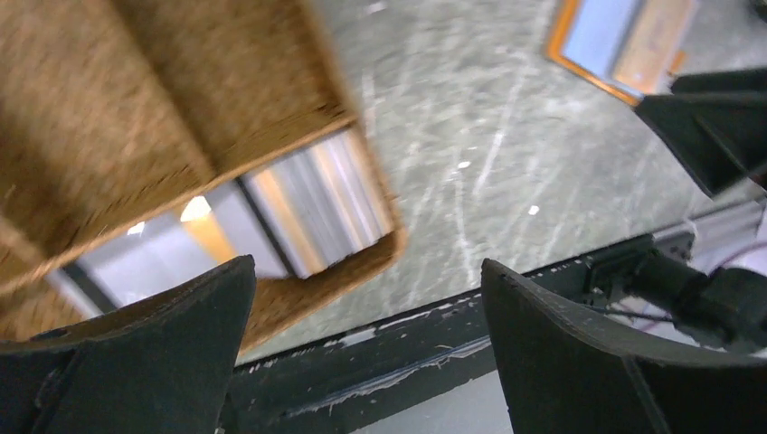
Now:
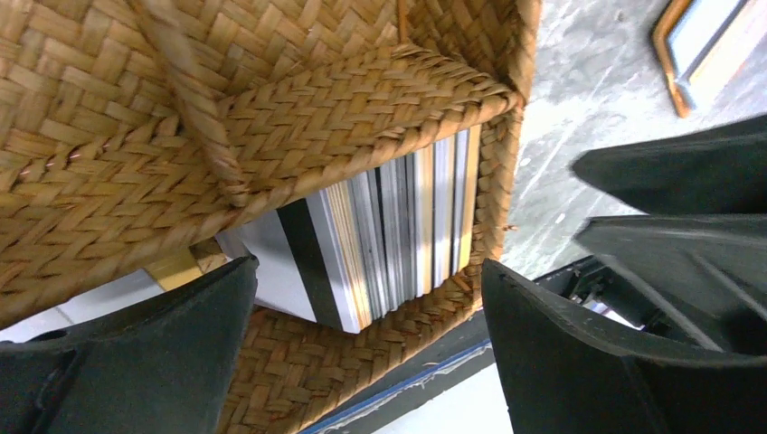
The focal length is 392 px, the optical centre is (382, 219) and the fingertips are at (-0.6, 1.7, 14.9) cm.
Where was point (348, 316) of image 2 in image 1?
[299, 265]
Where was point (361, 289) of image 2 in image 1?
[308, 247]
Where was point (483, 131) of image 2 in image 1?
[352, 140]
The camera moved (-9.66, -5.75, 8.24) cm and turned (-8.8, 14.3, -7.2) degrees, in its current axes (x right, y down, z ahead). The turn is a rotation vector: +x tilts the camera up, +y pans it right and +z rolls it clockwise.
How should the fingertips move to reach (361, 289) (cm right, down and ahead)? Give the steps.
In image 1: (308, 247)
Lens distortion: small
With the camera's turn undone = (308, 247) rotated by (8.8, -14.3, 7.2) degrees = (200, 169)
Parallax in x = 200 - 361 = -161 px
Pixels from centre = 200 - 382 = -182 px
Depth = (focal length * move right - pixels from centre * move ahead) / parallax = (392 * (-9.66) - (-182) * 8.24) / (-161) = (-3786.72 - (-1499.68)) / (-161) = -2287.04 / (-161) = 14.2 cm
Right of the camera = (x - centre x) * depth / focal length = (361 - 382) * 14.2 / 392 = -0.8 cm
Down from the camera = (y - centre y) * depth / focal length = (289 - 219) * 14.2 / 392 = 2.5 cm
Offset = (right, down, depth) - fingertips = (-0.8, 2.5, 14.2) - (-0.6, 1.7, 14.9) = (-0.2, 0.8, -0.7) cm
Between the fingers? yes
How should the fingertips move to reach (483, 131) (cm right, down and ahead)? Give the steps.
In image 1: (352, 140)
Lens distortion: small
With the camera's turn undone = (352, 140) rotated by (8.8, -14.3, 7.2) degrees = (261, 59)
Parallax in x = 261 - 483 = -222 px
Pixels from centre = 261 - 382 = -121 px
Depth = (focal length * move right - pixels from centre * move ahead) / parallax = (392 * (-9.66) - (-121) * 8.24) / (-222) = (-3786.72 - (-997.04)) / (-222) = -2789.68 / (-222) = 12.6 cm
Right of the camera = (x - centre x) * depth / focal length = (483 - 382) * 12.6 / 392 = 3.2 cm
Down from the camera = (y - centre y) * depth / focal length = (131 - 219) * 12.6 / 392 = -2.8 cm
Offset = (right, down, depth) - fingertips = (3.2, -2.8, 12.6) - (-0.6, 1.7, 14.9) = (3.8, -4.5, -2.3) cm
Between the fingers? no
